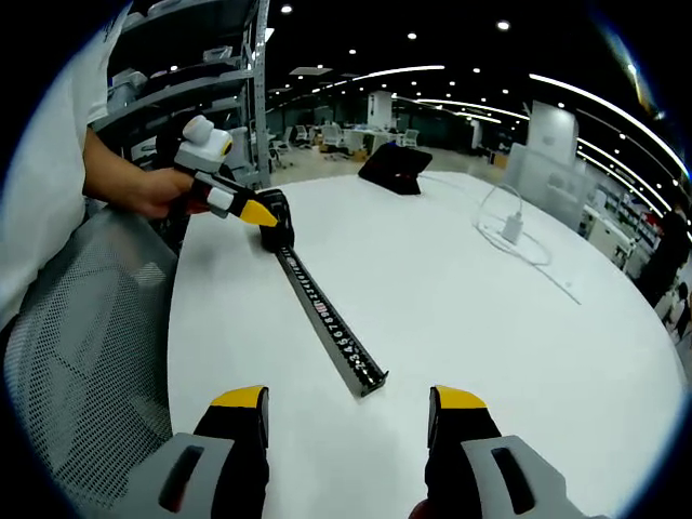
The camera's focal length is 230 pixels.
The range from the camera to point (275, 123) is 4.43m.
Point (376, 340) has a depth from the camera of 0.22m.
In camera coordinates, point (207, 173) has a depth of 0.24m.
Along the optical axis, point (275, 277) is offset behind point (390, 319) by 0.05m.
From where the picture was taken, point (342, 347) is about 0.20m away.
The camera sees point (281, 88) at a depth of 3.95m.
